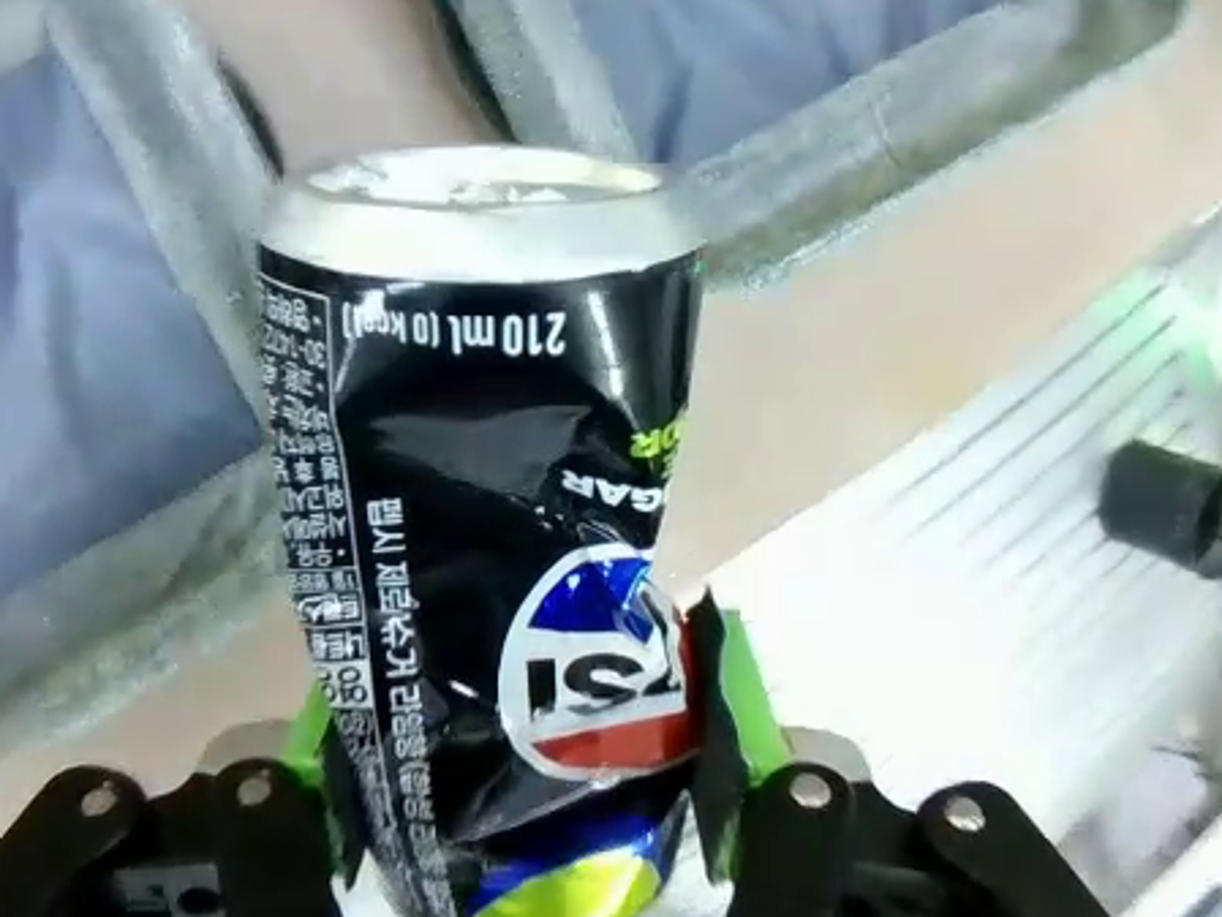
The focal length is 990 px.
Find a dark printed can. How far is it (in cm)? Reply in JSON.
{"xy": [483, 322], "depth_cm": 9.5}
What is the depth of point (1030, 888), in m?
0.09
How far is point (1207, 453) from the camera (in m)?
0.64
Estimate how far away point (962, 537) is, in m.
0.61
